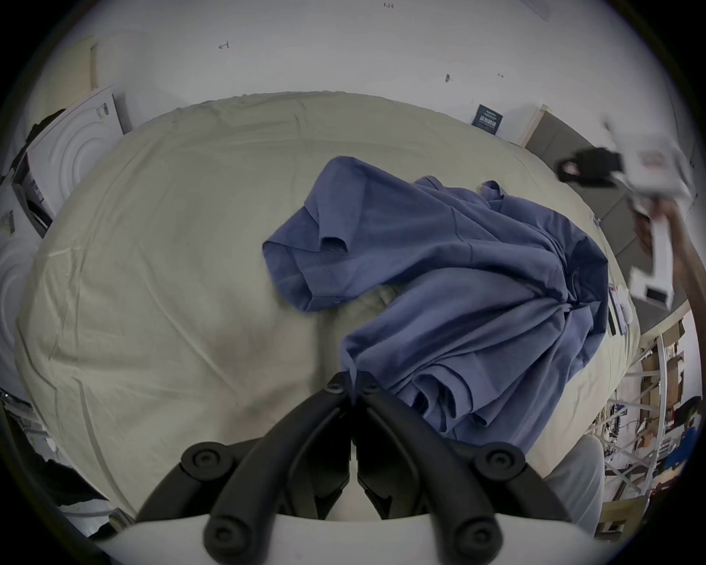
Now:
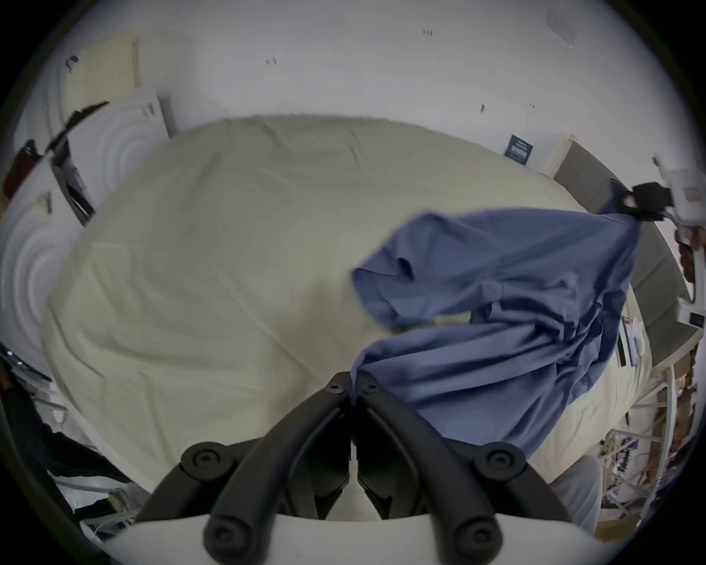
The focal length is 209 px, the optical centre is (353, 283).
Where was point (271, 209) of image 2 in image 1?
[195, 185]
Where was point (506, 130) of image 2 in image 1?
[474, 100]
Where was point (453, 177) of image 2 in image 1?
[411, 138]
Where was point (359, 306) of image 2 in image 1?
[280, 284]
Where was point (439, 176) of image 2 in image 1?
[394, 137]
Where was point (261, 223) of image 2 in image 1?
[183, 201]
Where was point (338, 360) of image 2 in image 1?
[251, 356]
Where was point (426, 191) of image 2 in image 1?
[377, 150]
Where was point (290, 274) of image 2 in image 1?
[203, 253]
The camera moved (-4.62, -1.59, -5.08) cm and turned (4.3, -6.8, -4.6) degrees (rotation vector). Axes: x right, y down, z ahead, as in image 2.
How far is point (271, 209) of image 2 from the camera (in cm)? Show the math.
Same point in image 1: (195, 185)
Lens distortion: too large to triangulate
Depth by eye: about 28.6 cm
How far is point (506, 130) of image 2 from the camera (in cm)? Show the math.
Same point in image 1: (474, 100)
Lens distortion: too large to triangulate
Depth by eye: about 68.9 cm
